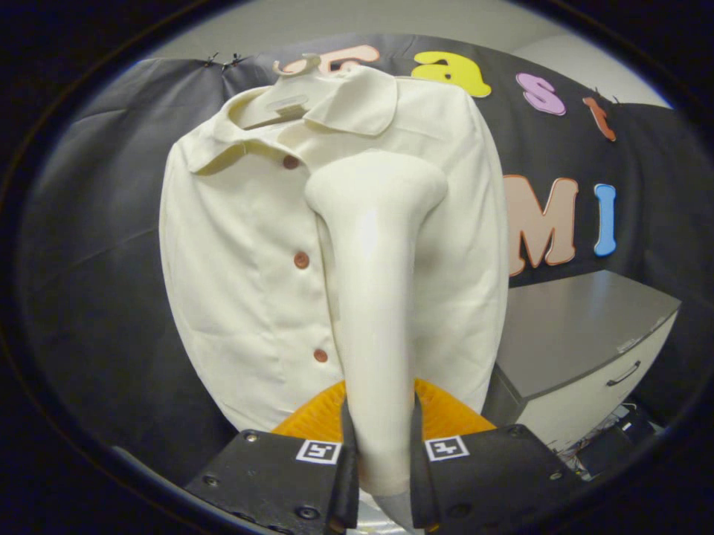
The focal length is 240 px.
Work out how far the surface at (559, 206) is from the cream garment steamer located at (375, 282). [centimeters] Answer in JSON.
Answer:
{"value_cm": 71.3}
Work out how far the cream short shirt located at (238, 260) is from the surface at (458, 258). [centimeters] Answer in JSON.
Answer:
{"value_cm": 20.4}
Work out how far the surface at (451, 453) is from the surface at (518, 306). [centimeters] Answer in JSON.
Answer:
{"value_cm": 42.8}
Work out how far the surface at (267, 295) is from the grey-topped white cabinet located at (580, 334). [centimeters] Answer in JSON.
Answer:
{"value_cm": 43.0}
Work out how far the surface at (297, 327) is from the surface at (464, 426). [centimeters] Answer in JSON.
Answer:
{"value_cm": 17.7}
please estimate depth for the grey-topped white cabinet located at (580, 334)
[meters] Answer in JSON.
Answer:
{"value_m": 0.238}
